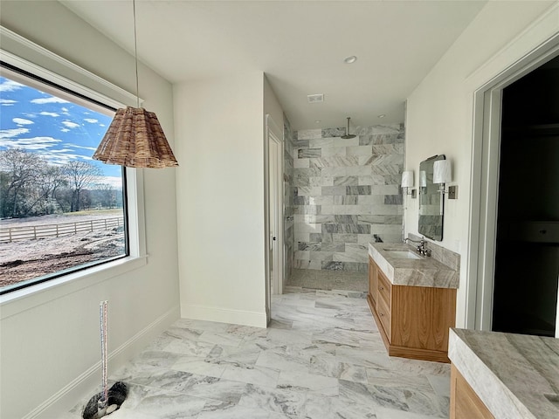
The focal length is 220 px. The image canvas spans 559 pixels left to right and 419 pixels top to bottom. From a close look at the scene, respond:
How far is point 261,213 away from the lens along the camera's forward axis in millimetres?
2490

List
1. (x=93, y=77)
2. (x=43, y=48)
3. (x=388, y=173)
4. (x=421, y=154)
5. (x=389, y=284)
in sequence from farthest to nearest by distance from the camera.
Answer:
1. (x=388, y=173)
2. (x=421, y=154)
3. (x=389, y=284)
4. (x=93, y=77)
5. (x=43, y=48)

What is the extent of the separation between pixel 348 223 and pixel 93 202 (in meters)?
4.09

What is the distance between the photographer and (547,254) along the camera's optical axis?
7.30 feet

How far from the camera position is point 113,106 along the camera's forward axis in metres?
1.97

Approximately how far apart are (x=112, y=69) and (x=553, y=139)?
13.6 ft

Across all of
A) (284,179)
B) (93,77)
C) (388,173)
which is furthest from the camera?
(388,173)

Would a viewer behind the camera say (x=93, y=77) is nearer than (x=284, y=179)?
Yes

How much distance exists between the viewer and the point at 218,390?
174 cm

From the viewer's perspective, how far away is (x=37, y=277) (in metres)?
1.50

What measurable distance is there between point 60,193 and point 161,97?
1.45 meters

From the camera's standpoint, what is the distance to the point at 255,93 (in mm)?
2451

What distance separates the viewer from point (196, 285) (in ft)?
9.03

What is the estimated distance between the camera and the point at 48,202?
5.18 feet

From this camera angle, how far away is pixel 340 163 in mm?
4582

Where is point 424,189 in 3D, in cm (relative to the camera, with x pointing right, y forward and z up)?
(168, 257, 23)

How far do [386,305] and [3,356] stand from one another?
288 cm

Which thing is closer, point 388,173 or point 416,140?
point 416,140

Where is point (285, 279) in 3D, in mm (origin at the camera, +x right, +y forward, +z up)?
(99, 3861, -1225)

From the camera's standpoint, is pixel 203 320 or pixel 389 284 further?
pixel 203 320

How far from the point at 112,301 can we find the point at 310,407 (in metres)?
1.84

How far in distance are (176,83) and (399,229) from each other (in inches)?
175

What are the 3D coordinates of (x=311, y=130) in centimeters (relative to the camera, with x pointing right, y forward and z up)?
(67, 466, 166)
